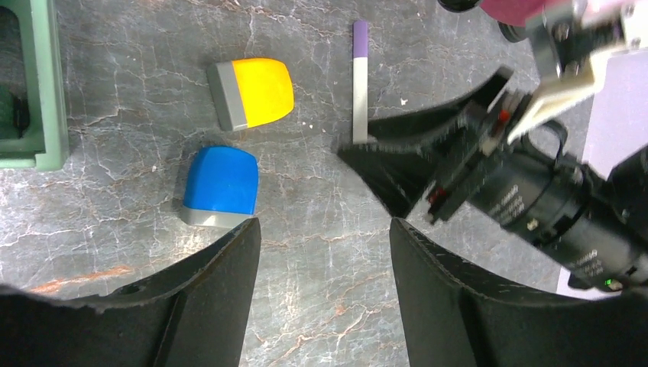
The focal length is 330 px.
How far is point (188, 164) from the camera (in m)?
0.216
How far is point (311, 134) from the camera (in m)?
0.273
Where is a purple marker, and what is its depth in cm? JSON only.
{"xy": [361, 26], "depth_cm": 29.1}
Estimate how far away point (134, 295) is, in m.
0.068
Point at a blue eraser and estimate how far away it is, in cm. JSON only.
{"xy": [219, 202], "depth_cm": 20.9}
